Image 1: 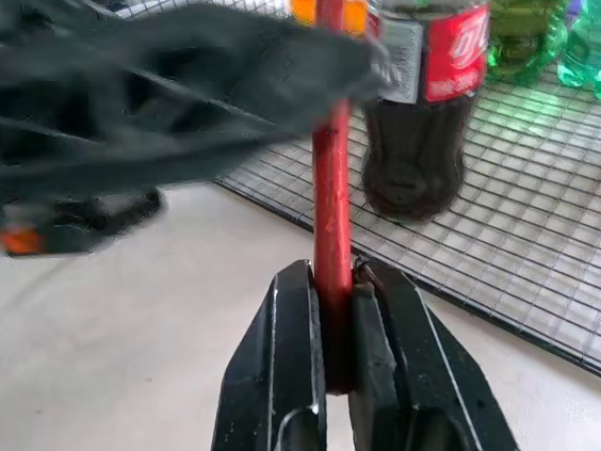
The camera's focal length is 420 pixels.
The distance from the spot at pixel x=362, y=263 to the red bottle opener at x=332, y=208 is 1.5 cm.
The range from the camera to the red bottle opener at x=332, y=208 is 8.2 cm.
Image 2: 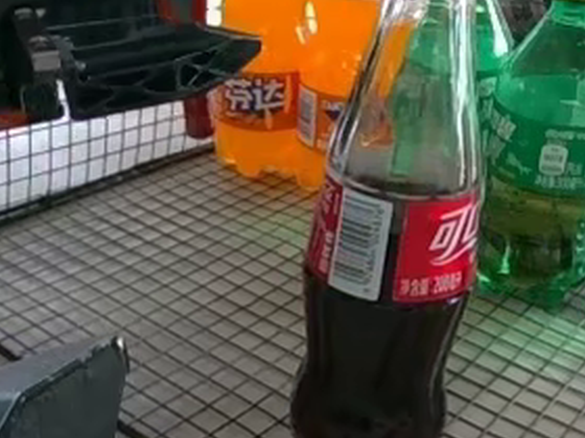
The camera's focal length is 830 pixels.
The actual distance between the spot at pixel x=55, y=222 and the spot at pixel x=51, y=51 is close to 16.6 cm.
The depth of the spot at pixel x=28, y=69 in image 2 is 28.9 cm.
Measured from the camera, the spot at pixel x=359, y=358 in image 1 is 6.7 cm away.
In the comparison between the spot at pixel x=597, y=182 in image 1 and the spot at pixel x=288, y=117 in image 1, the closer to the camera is the spot at pixel x=288, y=117 in image 1.
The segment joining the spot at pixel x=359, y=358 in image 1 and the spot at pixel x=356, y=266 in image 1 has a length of 2.5 cm.
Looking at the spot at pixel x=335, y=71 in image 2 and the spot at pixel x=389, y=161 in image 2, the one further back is the spot at pixel x=335, y=71 in image 2.
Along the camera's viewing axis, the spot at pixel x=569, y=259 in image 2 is 37.3 cm out.
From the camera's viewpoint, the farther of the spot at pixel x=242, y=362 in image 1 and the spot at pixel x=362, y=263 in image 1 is the spot at pixel x=362, y=263 in image 1.
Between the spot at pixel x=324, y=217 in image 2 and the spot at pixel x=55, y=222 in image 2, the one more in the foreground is the spot at pixel x=324, y=217 in image 2.
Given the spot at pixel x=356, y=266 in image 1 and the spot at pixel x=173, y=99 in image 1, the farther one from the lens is the spot at pixel x=356, y=266 in image 1.
